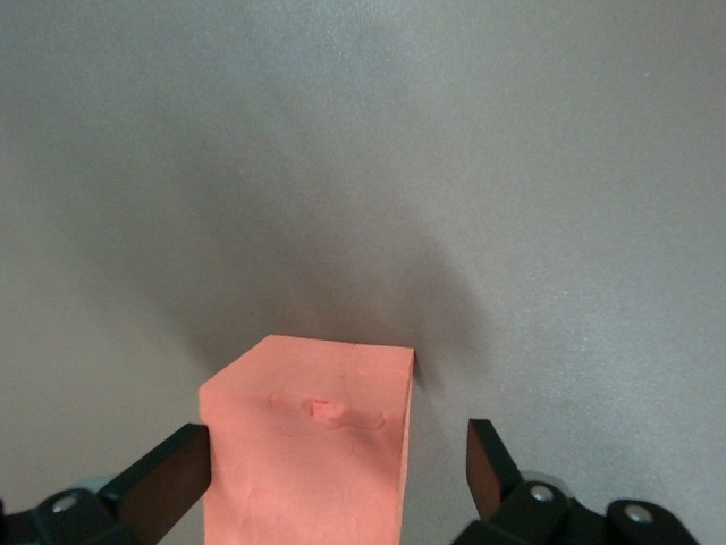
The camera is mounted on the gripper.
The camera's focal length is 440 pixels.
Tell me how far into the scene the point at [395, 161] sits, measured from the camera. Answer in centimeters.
16.9 centimeters or so.
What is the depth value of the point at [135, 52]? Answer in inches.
Estimated at 6.9 inches.
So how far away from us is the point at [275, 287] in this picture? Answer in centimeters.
Approximately 18.3 centimeters.
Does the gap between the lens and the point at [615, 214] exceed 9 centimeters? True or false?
true
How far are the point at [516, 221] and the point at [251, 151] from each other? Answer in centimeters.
Just about 10.8 centimeters.
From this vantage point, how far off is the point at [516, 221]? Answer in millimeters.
The camera is 166 millimeters from the point at [516, 221].
